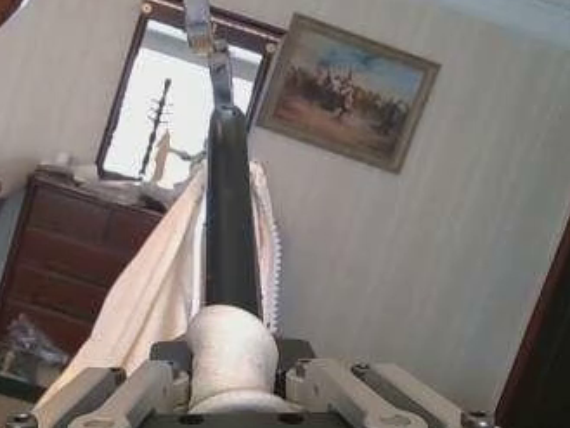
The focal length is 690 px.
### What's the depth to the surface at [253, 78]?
137.2 in

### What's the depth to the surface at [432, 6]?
142.6 in

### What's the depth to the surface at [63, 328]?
119.8 in

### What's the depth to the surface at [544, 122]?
150.0 in

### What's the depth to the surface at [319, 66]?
140.1 in

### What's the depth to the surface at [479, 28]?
145.0 in

